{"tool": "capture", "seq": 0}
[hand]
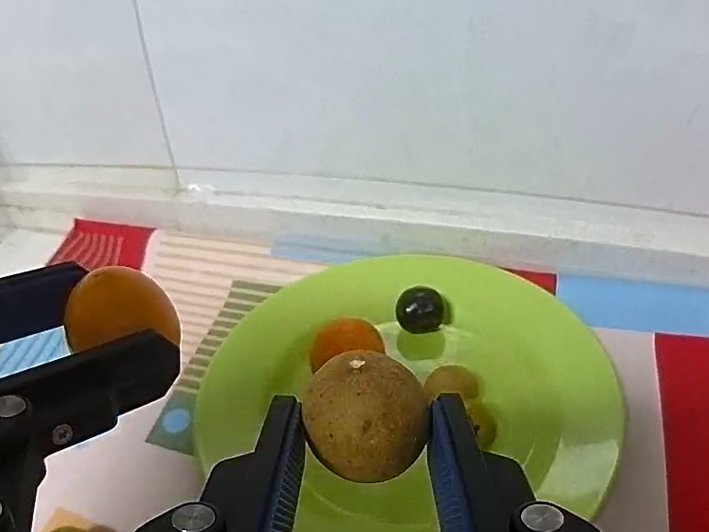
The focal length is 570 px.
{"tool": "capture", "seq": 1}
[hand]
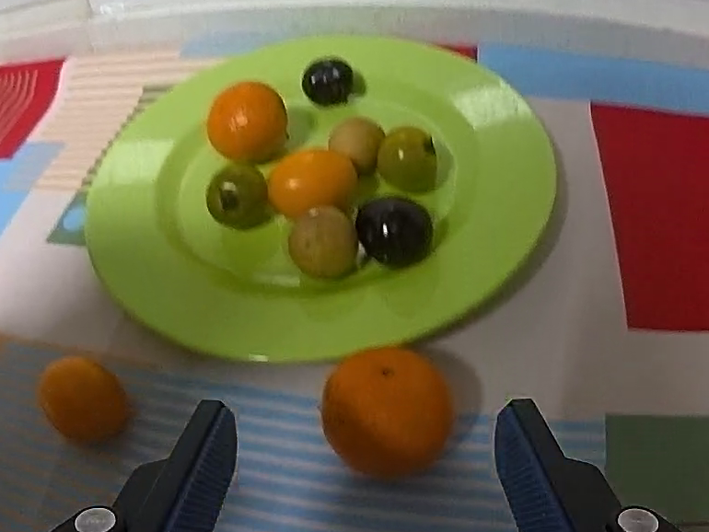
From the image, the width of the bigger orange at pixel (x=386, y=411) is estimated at 0.04 meters.
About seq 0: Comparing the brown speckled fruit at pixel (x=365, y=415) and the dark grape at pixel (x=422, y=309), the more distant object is the dark grape.
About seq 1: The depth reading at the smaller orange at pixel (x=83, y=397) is 0.17 meters.
